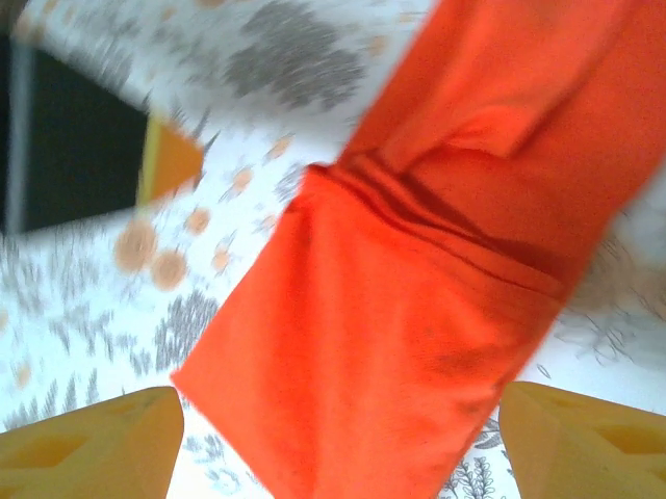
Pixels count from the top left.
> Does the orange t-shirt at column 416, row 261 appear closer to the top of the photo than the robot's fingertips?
Yes.
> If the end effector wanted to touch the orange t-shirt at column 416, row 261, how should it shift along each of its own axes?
4.1 centimeters right, 2.1 centimeters down and 11.5 centimeters forward.
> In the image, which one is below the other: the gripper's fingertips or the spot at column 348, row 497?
The spot at column 348, row 497.
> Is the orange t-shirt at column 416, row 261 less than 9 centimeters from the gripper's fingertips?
No.
